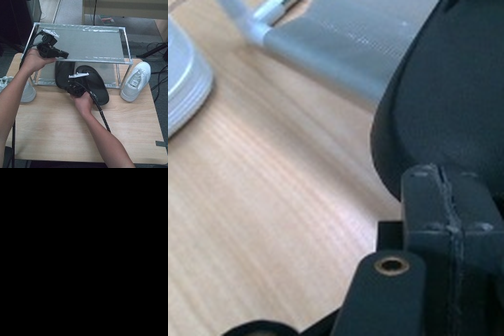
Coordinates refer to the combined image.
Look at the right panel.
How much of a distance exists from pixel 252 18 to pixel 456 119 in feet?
0.548

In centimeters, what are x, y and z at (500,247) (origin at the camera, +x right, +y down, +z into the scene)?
(2.9, 1.4, 7.1)

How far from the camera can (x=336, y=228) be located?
0.522 feet

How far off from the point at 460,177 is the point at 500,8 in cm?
7.9

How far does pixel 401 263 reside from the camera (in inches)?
2.78

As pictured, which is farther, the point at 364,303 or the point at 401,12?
the point at 401,12

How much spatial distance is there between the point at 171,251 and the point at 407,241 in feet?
0.449

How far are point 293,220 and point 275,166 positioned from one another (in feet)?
0.099

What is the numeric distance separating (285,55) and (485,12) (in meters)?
0.111

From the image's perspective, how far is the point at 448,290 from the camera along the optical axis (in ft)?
0.244

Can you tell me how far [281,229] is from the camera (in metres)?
0.168

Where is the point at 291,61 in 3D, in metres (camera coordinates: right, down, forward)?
(-0.021, -0.054, 0.220)

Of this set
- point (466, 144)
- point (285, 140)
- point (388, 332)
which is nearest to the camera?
point (388, 332)

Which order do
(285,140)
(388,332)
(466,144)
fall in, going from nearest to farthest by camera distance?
(388,332) → (466,144) → (285,140)

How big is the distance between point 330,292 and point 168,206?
0.304 ft

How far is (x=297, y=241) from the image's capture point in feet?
0.534

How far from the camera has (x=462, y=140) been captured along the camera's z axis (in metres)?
0.100

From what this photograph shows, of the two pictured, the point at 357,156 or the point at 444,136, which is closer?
the point at 444,136

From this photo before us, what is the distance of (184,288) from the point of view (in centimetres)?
17.1

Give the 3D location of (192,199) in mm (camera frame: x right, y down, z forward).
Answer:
(-62, 14, 197)

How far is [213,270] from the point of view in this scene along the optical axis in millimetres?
170

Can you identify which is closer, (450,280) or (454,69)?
(450,280)

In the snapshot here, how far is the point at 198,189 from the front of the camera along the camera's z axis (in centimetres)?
19.9
